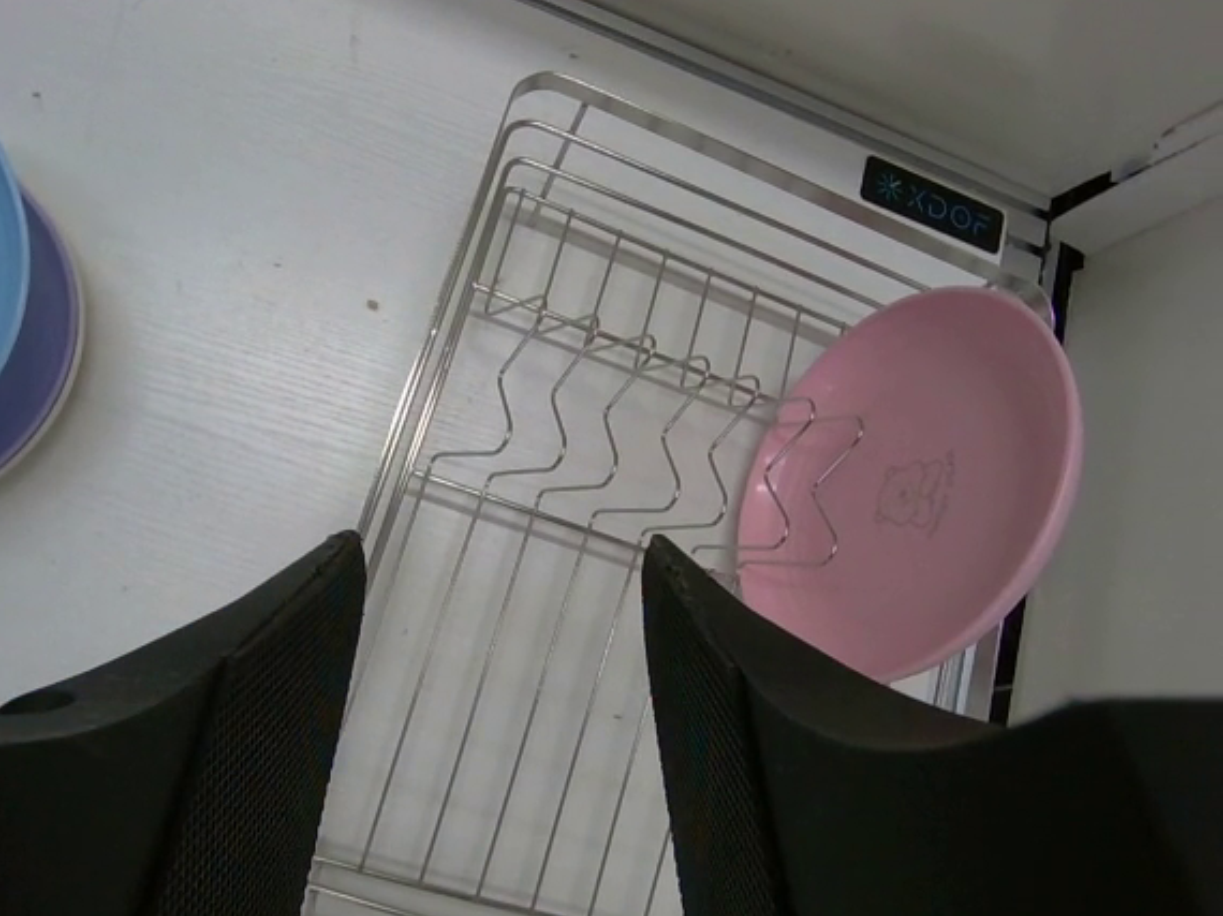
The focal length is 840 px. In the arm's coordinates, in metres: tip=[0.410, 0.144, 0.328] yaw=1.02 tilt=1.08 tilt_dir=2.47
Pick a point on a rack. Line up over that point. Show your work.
Rack: at (578, 470)
Where the gripper would land: (401, 592)
Error right in the image ~ 0.097 m
Error up in the image ~ 0.069 m
Image right, in the arm's axes = (cos(yaw), sin(yaw)) = (cos(1.02), sin(1.02)) = (0.523, 0.852)
Image up, in the arm's axes = (-sin(yaw), cos(yaw)) = (-0.852, 0.523)
Move = error right * image right + error up * image up = 0.097 * (0.523, 0.852) + 0.069 * (-0.852, 0.523) = (-0.008, 0.119) m
Goal = tip + move = (0.410, 0.144) + (-0.008, 0.119) = (0.402, 0.263) m
Length of the move = sqrt((-0.008)**2 + 0.119**2) = 0.119 m
Lined up before the move (within 0.02 m)? 0.119 >= 0.02, so no
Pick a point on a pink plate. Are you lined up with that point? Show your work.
Pink plate: at (921, 481)
Where the gripper would land: (401, 592)
Error right in the image ~ 0.237 m
Error up in the image ~ 0.052 m
Image right, in the arm's axes = (cos(yaw), sin(yaw)) = (cos(1.02), sin(1.02)) = (0.523, 0.852)
Image up, in the arm's axes = (-sin(yaw), cos(yaw)) = (-0.852, 0.523)
Move = error right * image right + error up * image up = 0.237 * (0.523, 0.852) + 0.052 * (-0.852, 0.523) = (0.080, 0.229) m
Goal = tip + move = (0.410, 0.144) + (0.080, 0.229) = (0.490, 0.373) m
Length of the move = sqrt(0.080**2 + 0.229**2) = 0.243 m
Lined up (within 0.02 m)? 0.243 >= 0.02, so no
